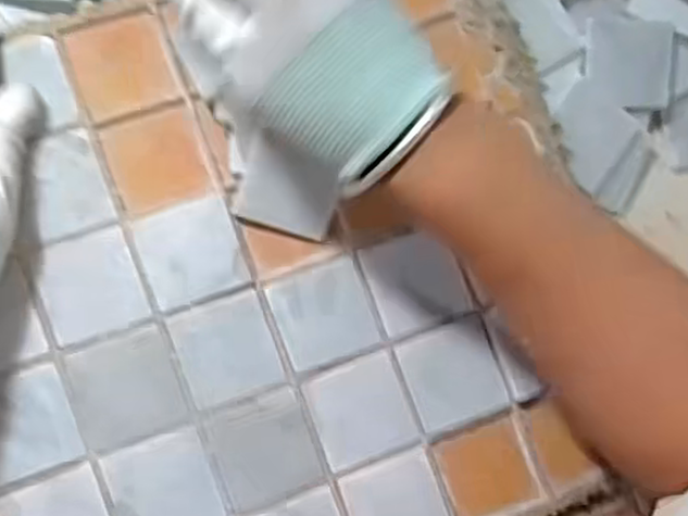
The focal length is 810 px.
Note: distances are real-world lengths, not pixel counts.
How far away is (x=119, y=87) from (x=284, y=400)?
7.08 inches

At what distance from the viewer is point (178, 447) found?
0.375m

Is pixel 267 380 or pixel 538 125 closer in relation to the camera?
pixel 267 380

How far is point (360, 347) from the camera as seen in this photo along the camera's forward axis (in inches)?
16.00

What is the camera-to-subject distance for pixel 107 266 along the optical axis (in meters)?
0.385

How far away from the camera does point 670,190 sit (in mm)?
498

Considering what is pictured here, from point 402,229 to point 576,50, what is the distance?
0.155m

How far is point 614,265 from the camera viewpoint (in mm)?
355

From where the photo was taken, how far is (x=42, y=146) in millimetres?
386

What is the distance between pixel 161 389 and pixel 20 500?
8.2 cm

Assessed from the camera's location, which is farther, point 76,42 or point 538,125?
point 538,125

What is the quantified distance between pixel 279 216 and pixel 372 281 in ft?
0.189

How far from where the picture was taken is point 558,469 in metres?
0.430

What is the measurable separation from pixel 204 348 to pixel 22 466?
10.1 centimetres

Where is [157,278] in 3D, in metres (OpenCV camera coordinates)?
(-0.092, 0.011, 0.387)

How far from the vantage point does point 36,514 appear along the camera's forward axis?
355 millimetres

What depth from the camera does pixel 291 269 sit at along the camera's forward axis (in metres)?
0.405

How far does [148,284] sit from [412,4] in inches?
8.28

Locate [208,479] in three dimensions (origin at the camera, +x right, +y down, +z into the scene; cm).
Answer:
(-6.5, 10.6, 37.5)

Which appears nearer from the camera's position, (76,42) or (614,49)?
(76,42)

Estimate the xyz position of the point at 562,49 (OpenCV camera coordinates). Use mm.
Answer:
(121, -116, 476)
